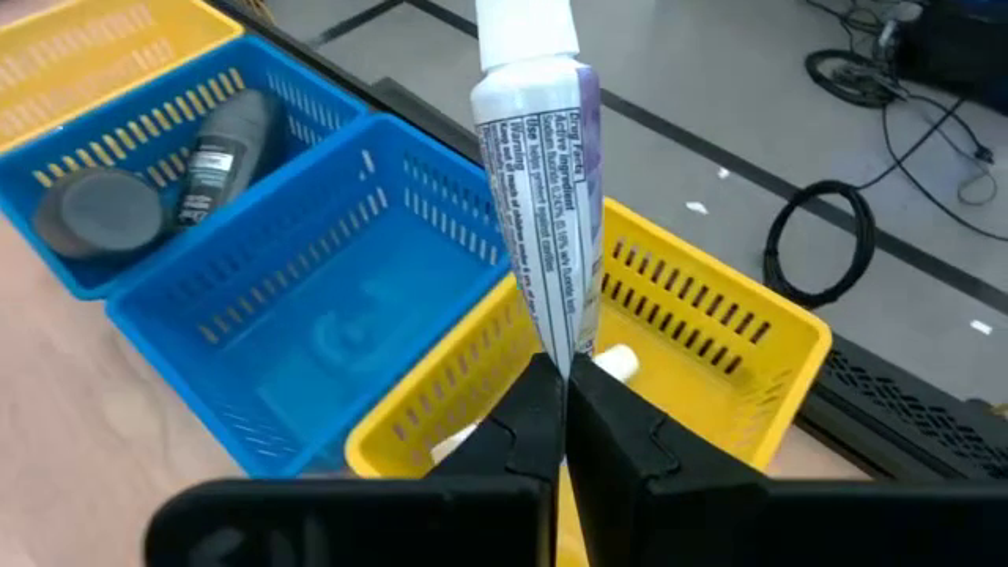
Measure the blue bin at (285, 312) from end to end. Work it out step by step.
True size ~ 15.1 cm
Edges: (194, 410), (471, 164)
Size in pixels = sqrt((471 - 194)**2 + (410 - 164)**2) = 370 px
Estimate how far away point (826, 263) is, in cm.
129.7
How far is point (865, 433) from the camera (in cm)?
21.8
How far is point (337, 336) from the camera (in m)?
0.26
